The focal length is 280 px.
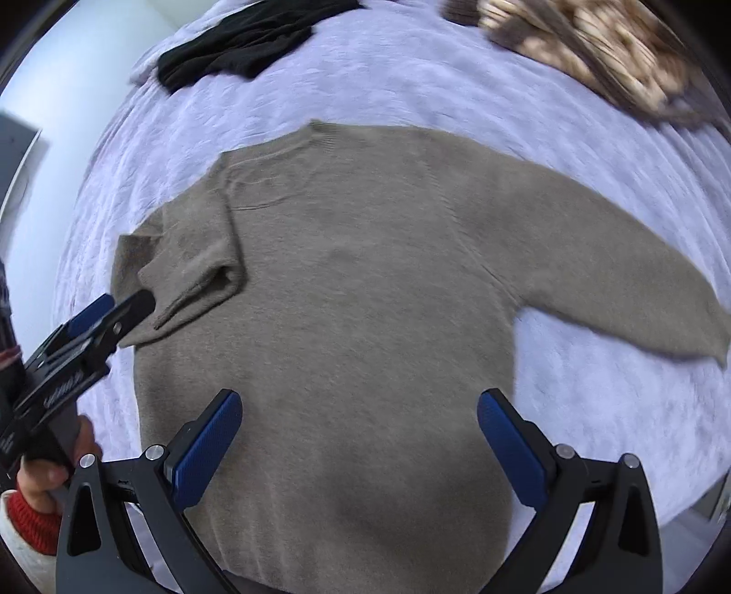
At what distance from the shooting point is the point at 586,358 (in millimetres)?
167

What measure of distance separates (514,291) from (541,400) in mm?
87

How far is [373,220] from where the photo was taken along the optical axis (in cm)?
22.5

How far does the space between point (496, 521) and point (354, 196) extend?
29.9 centimetres

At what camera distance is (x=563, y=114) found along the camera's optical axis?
0.639 ft

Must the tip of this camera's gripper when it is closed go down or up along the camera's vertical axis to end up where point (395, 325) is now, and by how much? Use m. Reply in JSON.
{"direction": "up", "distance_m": 0.026}

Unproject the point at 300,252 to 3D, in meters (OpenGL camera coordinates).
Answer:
(-0.051, 0.051, -0.235)

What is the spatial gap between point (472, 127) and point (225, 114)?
0.342 m

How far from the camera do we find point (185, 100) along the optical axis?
1.171ft

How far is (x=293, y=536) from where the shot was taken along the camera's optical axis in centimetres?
18.5

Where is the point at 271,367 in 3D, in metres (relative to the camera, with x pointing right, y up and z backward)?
(-0.074, -0.046, -0.223)

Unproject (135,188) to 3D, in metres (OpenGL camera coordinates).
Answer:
(-0.375, 0.204, -0.323)

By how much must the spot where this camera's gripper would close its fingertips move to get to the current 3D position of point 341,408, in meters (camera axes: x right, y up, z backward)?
(-0.015, -0.036, -0.074)

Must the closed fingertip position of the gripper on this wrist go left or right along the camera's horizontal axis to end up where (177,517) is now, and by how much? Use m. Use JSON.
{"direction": "left", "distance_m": 0.045}

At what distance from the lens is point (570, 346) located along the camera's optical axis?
0.565 feet

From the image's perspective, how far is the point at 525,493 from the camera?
63mm

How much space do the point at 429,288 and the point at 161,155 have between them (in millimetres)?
469

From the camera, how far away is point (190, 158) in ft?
0.994

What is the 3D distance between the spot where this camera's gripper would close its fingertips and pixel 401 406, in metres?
0.078

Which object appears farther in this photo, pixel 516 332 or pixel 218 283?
pixel 218 283

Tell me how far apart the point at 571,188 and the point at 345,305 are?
9.21 inches

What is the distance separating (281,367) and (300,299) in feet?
0.189

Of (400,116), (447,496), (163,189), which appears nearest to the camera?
(447,496)

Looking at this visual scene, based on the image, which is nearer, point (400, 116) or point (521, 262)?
point (521, 262)

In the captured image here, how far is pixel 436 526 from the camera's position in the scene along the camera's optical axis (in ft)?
0.548

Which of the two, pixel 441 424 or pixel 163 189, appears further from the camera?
pixel 163 189

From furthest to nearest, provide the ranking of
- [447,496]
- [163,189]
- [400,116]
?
[163,189] > [400,116] > [447,496]
